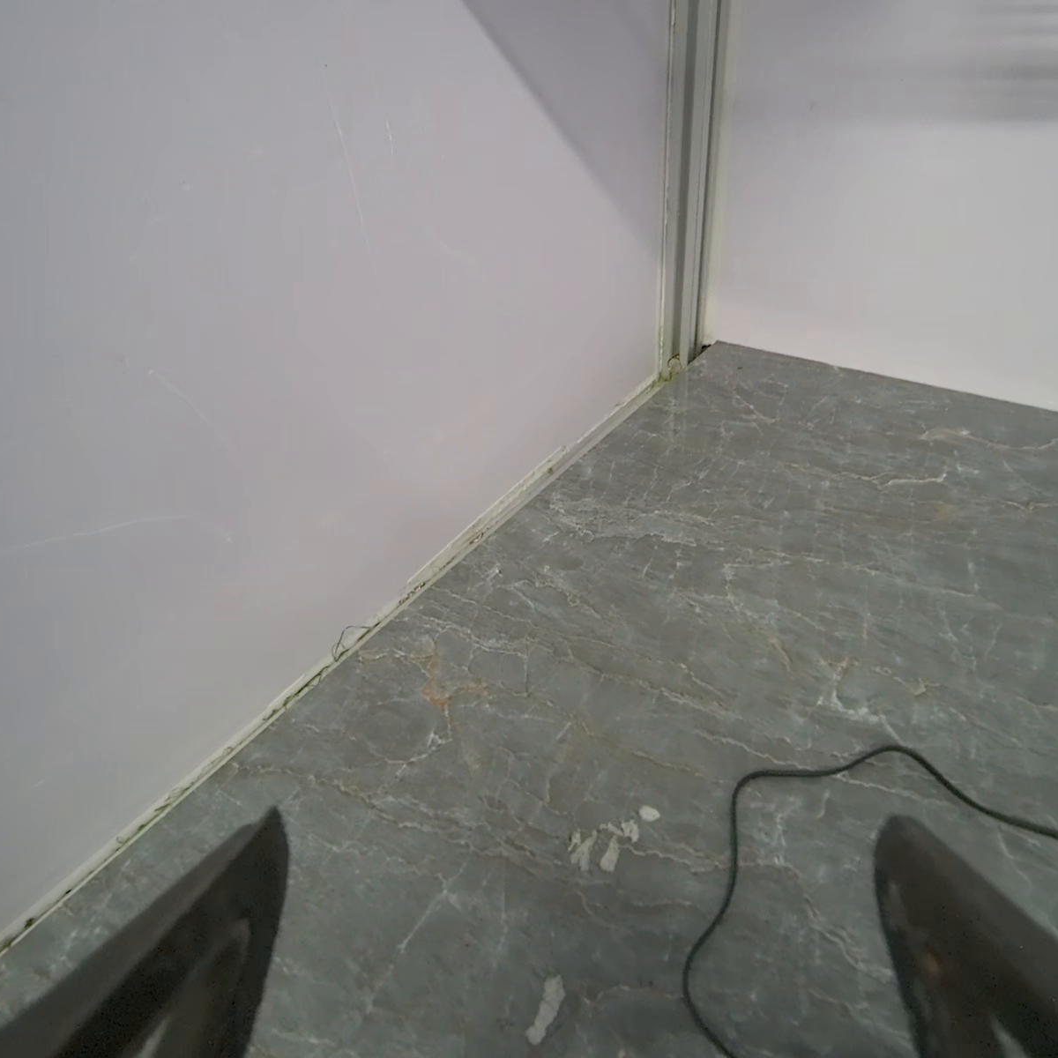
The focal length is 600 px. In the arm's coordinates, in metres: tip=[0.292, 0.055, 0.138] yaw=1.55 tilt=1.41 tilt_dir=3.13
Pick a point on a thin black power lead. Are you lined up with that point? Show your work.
Thin black power lead: pixel (767, 773)
Going straight down, the gripper lands: below the image
Gap right in the image ≈ 0.078 m
Gap up in the image ≈ 0.090 m
Image right, in the arm's axes = (cos(yaw), sin(yaw)) = (cos(1.55), sin(1.55)) = (0.021, 1.000)
Image up, in the arm's axes = (-sin(yaw), cos(yaw)) = (-1.000, 0.021)
Move = gap right × image right + gap up × image up = 0.078 × (0.021, 1.000) + 0.090 × (-1.000, 0.021) = (-0.088, 0.080) m
Goal = tip + move = (0.292, 0.055) + (-0.088, 0.080) = (0.204, 0.135) m
Length of the move = √((-0.088)² + 0.080²) = 0.119 m
Lined up (within 0.02 m)? 0.119 ≥ 0.02, so no
